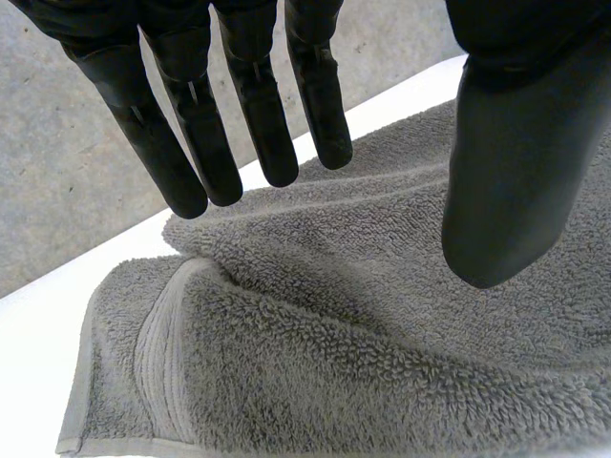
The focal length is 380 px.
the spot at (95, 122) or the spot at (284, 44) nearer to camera spot at (95, 122)
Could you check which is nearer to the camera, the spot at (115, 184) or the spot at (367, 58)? spot at (115, 184)
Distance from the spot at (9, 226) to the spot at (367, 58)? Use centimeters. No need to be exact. 74
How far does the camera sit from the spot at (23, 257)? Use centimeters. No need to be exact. 58
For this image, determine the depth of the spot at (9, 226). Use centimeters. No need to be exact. 56
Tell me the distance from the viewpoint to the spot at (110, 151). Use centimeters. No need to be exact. 61
